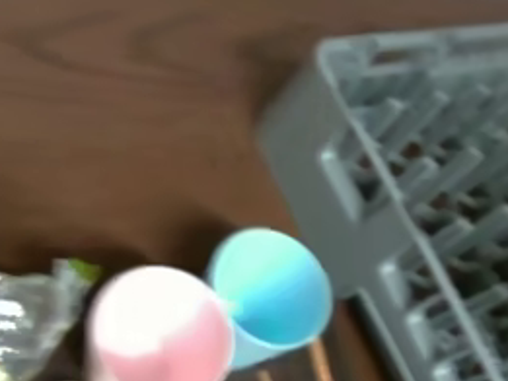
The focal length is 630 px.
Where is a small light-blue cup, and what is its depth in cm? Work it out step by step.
Location: (267, 273)
Opposite edges: (253, 229), (288, 350)
Apparent size = √((288 - 253)² + (350 - 229)²) = 126 px
Actual size ≈ 7.6 cm
Depth = focal length × actual size / apparent size = 630 × 7.6 / 126 = 38.0 cm
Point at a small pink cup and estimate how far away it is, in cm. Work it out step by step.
Location: (158, 319)
Opposite edges: (88, 340), (232, 340)
Apparent size = 232 - 88 = 144 px
Actual size ≈ 7.7 cm
Depth = focal length × actual size / apparent size = 630 × 7.7 / 144 = 33.7 cm
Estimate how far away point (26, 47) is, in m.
0.485
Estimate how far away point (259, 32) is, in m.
0.590
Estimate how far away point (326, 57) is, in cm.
46.3
